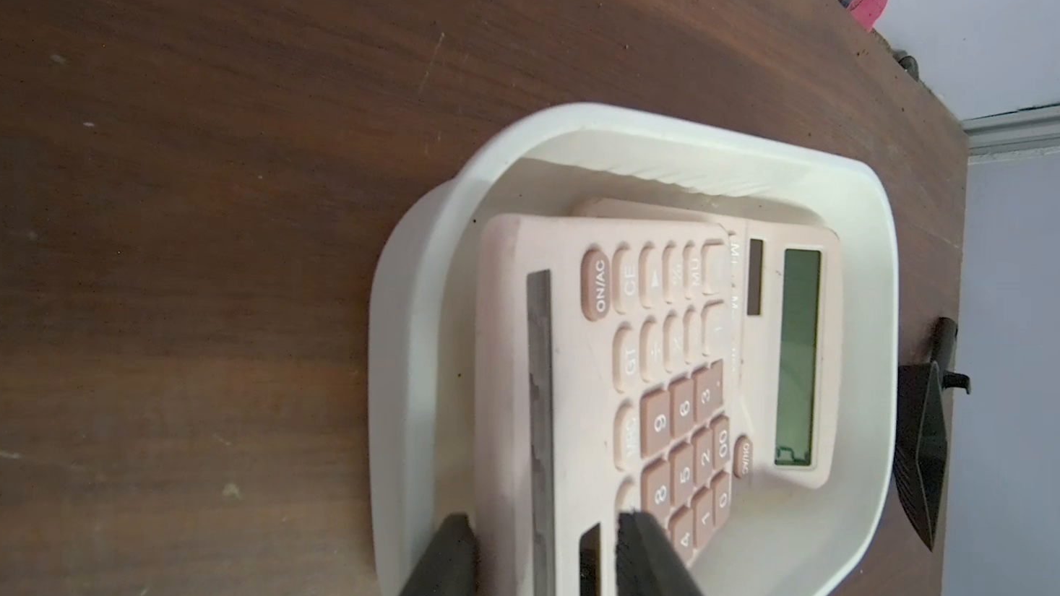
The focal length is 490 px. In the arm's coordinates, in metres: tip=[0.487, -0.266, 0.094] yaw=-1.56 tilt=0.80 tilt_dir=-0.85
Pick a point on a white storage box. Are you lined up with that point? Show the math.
White storage box: pixel (430, 306)
Where the gripper would land, going straight down: (539, 538)
Error right in the image ≈ -0.019 m
Error up in the image ≈ 0.043 m
Image right, in the arm's axes = (cos(yaw), sin(yaw)) = (cos(-1.56), sin(-1.56)) = (0.011, -1.000)
Image up, in the arm's axes = (-sin(yaw), cos(yaw)) = (1.000, 0.011)
Move = error right * image right + error up * image up = -0.019 * (0.011, -1.000) + 0.043 * (1.000, 0.011) = (0.043, 0.019) m
Goal = tip + move = (0.487, -0.266) + (0.043, 0.019) = (0.530, -0.247) m
Distance to move = sqrt(0.043^2 + 0.019^2) = 0.047 m
Lined up (within 0.02 m)? 0.047 >= 0.02, so no
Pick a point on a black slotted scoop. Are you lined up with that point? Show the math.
Black slotted scoop: pixel (921, 435)
Where the gripper would land, going straight down: (539, 538)
Error right in the image ≈ 0.428 m
Error up in the image ≈ -0.077 m (measured in the arm's xy plane; from this camera angle, the point appears above the landing spot)
Image right, in the arm's axes = (cos(yaw), sin(yaw)) = (cos(-1.56), sin(-1.56)) = (0.011, -1.000)
Image up, in the arm's axes = (-sin(yaw), cos(yaw)) = (1.000, 0.011)
Move = error right * image right + error up * image up = 0.428 * (0.011, -1.000) + (-0.077) * (1.000, 0.011) = (-0.072, -0.429) m
Goal = tip + move = (0.487, -0.266) + (-0.072, -0.429) = (0.415, -0.695) m
Distance to move = sqrt((-0.072)^2 + (-0.429)^2) = 0.435 m
Lined up (within 0.02 m)? 0.435 >= 0.02, so no
